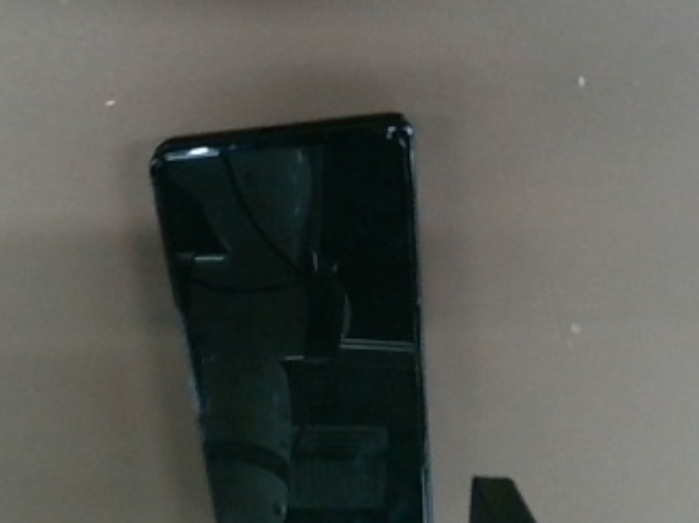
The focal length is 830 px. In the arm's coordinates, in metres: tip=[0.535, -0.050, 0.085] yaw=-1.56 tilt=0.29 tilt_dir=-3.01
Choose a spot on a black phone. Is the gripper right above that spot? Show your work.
Black phone: at (286, 221)
Where the gripper would land: (236, 297)
Gap right in the picture ≈ 0.014 m
Gap up in the picture ≈ 0.024 m
Picture right, in the arm's axes = (cos(yaw), sin(yaw)) = (cos(-1.56), sin(-1.56)) = (0.011, -1.000)
Picture up, in the arm's axes = (-sin(yaw), cos(yaw)) = (1.000, 0.011)
Move = gap right × picture right + gap up × picture up = 0.014 × (0.011, -1.000) + 0.024 × (1.000, 0.011) = (0.024, -0.014) m
Target = tip + move = (0.535, -0.050) + (0.024, -0.014) = (0.559, -0.064) m
Distance to move = √(0.024² + (-0.014)²) = 0.028 m
Lined up (within 0.02 m)? 0.028 ≥ 0.02, so no
